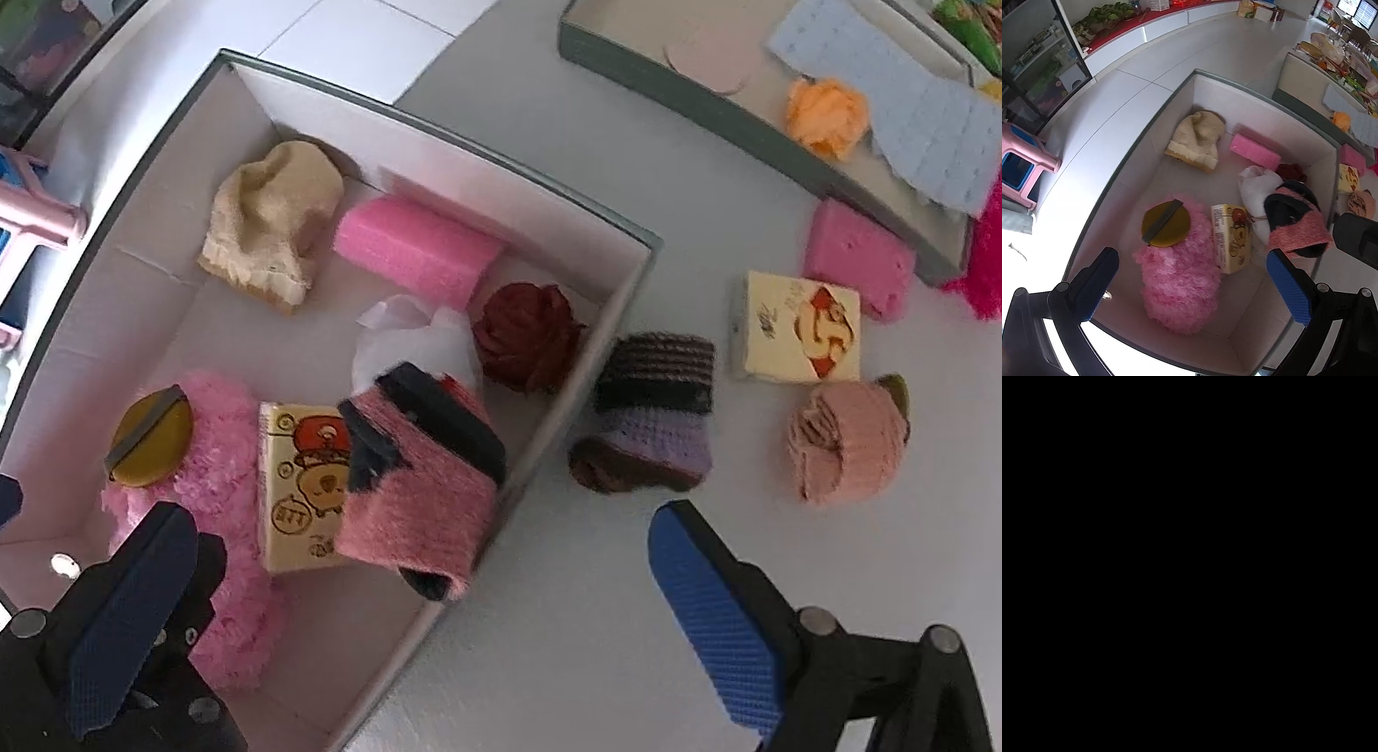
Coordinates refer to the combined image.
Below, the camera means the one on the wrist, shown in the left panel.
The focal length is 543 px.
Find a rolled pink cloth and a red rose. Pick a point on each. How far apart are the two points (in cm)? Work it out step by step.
Rolled pink cloth: at (847, 449), depth ≈ 17.9 cm
Red rose: at (529, 335), depth ≈ 22.0 cm
Gap in the image plane ≈ 15.1 cm
Depth gap = 22.0 − 17.9 = 4.1 cm
Distance = √(gap in the image plane² + depth gap²) = √(15.1² + 4.1²) = 15.6 cm
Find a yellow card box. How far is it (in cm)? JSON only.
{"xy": [800, 330], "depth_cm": 21.6}
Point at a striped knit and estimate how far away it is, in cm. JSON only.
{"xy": [656, 421], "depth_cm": 20.2}
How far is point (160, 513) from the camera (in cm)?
9.5
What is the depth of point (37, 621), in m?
0.061
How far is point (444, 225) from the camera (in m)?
0.240
